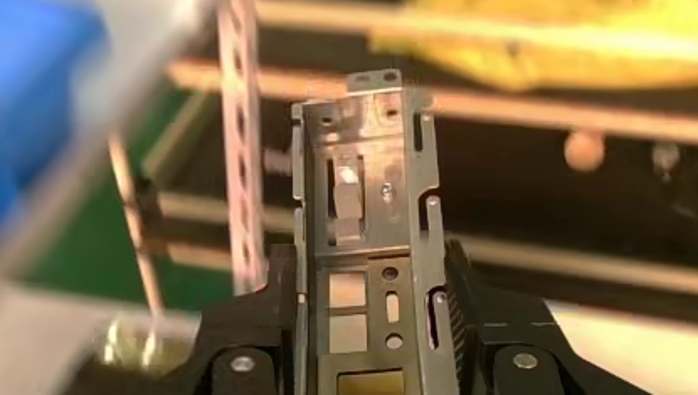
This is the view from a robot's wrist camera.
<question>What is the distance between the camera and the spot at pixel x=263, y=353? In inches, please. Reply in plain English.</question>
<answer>It's 4.7 inches away.</answer>
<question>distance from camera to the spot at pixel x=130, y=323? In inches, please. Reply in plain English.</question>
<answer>Maybe 23.5 inches.</answer>
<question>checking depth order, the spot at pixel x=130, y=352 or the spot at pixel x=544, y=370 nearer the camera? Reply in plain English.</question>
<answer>That would be the spot at pixel x=544, y=370.</answer>
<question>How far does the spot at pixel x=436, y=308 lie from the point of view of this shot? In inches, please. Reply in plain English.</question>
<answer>Approximately 6.2 inches.</answer>
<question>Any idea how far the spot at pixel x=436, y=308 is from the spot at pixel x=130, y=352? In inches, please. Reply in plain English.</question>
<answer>Around 18.6 inches, point to point.</answer>
